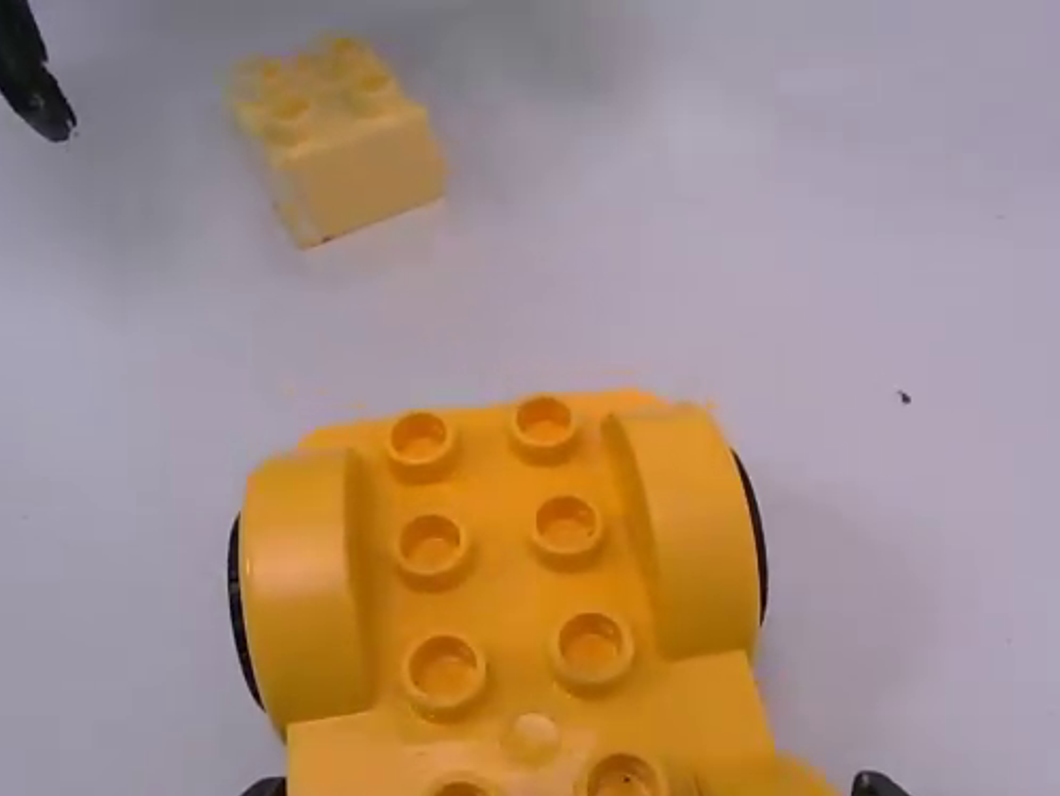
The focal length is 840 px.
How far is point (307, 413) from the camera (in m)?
0.14
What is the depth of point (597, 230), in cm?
16.9
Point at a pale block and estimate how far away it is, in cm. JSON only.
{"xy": [341, 145], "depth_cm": 15.8}
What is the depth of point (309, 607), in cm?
8.7
